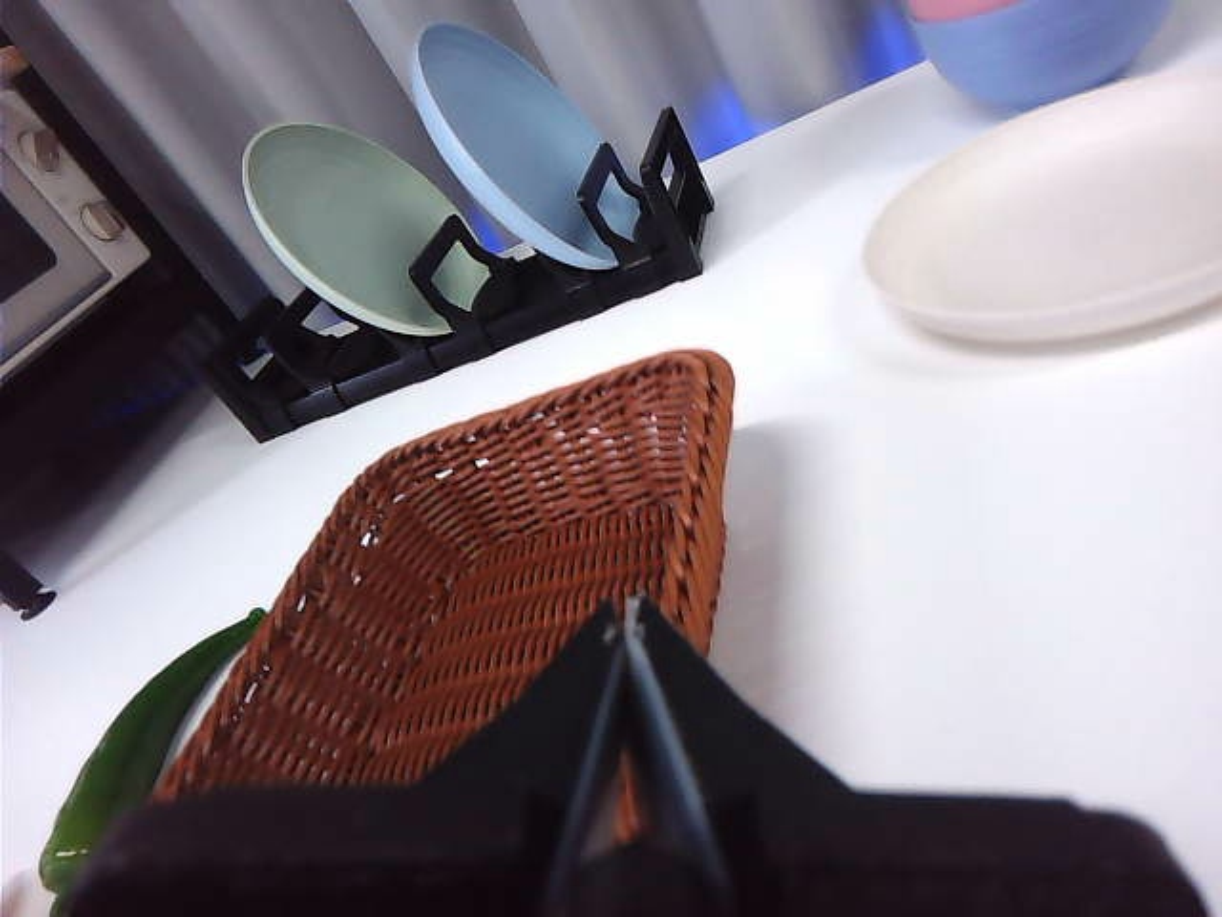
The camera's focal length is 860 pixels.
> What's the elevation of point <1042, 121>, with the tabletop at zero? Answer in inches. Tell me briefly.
It's 1.0 in up.
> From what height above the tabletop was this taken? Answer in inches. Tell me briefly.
It's 9.0 in up.
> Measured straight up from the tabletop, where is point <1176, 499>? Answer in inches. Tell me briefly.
It's 0.0 in up.
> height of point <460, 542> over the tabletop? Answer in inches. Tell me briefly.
Its height is 0.7 in.
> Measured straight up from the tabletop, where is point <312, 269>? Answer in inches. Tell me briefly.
Its height is 4.5 in.
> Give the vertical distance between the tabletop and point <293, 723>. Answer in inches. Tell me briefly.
It's 1.5 in up.
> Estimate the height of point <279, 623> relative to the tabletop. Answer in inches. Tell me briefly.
Its height is 2.5 in.
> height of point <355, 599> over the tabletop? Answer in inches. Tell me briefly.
Its height is 1.7 in.
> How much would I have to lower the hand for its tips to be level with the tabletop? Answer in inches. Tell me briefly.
The tips are 5.6 in up.
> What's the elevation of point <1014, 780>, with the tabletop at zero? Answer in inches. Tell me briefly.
It's 0.0 in up.
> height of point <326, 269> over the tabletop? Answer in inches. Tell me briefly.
It's 4.2 in up.
